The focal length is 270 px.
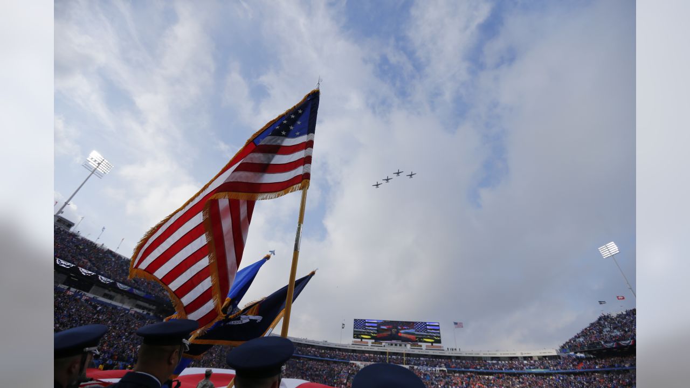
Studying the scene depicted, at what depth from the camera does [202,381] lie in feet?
20.9

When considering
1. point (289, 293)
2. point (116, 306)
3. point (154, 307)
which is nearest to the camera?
point (289, 293)

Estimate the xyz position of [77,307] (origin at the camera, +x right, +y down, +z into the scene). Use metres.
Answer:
(-24.27, 10.36, 24.78)

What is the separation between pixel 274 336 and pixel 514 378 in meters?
47.0

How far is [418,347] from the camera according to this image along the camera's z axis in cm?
4325

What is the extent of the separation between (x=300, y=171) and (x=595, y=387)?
43.9 m

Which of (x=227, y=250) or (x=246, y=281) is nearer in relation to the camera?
(x=227, y=250)

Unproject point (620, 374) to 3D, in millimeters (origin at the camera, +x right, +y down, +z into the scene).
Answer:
(30613, 20020, 30281)

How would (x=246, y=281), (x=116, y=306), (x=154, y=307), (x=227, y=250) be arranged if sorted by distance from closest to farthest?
1. (x=227, y=250)
2. (x=246, y=281)
3. (x=116, y=306)
4. (x=154, y=307)

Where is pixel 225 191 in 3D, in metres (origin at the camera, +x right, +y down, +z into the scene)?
(-2.34, -0.05, 5.34)

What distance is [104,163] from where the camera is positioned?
124 feet

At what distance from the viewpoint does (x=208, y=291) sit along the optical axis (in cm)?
573

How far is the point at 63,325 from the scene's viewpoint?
21.3 meters

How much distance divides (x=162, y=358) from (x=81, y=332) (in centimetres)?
79

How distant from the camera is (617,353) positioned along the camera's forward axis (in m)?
33.1

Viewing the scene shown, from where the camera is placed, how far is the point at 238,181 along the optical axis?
18.2 feet

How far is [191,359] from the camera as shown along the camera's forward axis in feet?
19.5

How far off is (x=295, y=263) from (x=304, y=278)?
285cm

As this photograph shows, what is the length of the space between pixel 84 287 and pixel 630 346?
194ft

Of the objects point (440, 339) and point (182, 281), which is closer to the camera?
point (182, 281)

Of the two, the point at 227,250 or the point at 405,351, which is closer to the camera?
the point at 227,250

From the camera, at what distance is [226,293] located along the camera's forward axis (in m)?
5.62

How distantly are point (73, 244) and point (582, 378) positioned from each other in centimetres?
6288
